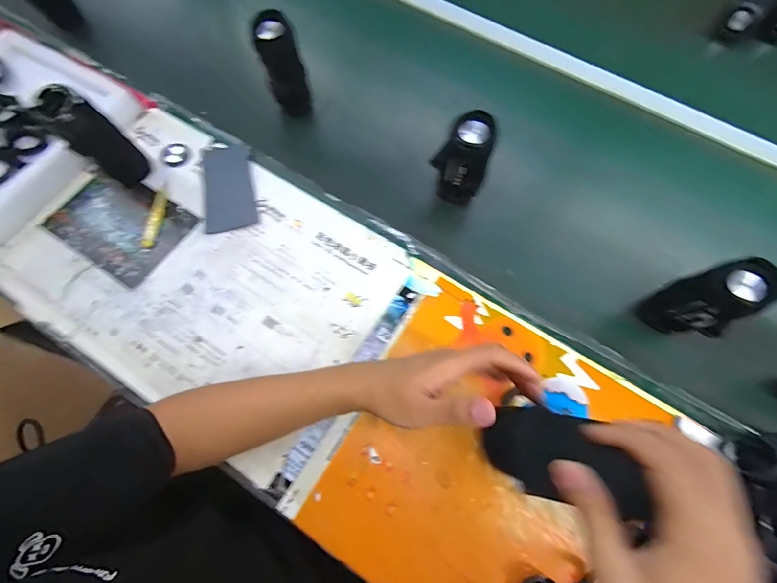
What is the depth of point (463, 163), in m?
0.497
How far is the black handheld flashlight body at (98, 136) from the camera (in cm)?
50.7
